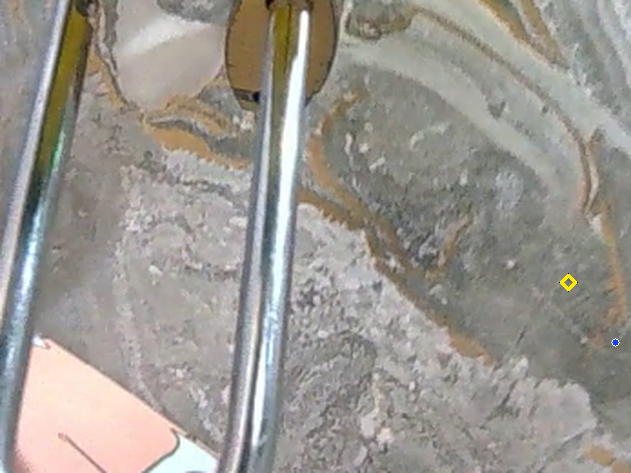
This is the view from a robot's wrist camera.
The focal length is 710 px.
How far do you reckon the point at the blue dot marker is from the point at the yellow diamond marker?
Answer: 0.4 in.
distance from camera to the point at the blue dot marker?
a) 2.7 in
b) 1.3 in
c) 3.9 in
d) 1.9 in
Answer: c) 3.9 in
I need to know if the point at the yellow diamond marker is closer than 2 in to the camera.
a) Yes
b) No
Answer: b) No
